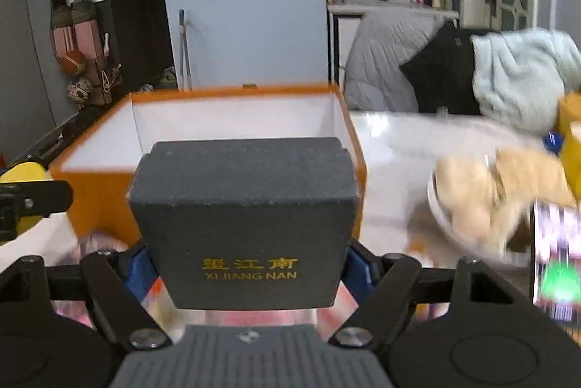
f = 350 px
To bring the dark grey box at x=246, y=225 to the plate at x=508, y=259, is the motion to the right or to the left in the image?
Right
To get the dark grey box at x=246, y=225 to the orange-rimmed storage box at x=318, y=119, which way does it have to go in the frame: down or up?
Up
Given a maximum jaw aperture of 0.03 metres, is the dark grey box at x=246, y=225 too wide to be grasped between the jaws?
Yes
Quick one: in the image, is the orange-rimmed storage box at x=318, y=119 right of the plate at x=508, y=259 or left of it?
Left
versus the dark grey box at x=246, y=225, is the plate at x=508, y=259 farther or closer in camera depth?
Farther
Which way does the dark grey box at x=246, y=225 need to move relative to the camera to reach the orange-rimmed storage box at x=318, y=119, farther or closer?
Farther
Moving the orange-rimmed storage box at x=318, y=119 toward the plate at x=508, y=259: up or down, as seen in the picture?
Down
